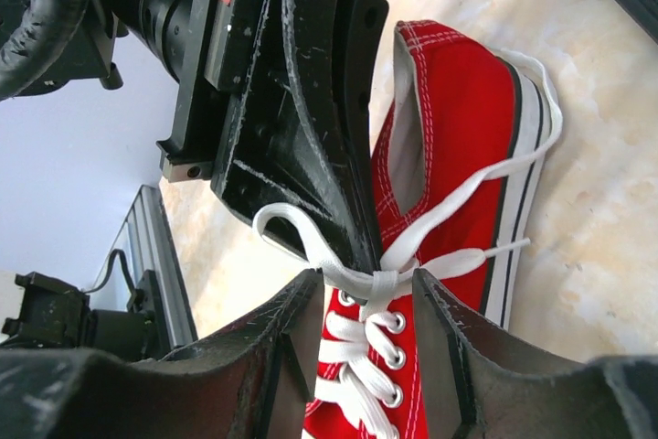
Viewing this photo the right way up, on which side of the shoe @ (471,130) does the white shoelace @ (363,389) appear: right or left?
left

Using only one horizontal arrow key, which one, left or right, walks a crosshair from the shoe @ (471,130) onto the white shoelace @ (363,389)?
left

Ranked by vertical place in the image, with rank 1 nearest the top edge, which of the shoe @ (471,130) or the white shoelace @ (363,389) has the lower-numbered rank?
the shoe

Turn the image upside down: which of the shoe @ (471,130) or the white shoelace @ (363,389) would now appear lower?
the shoe

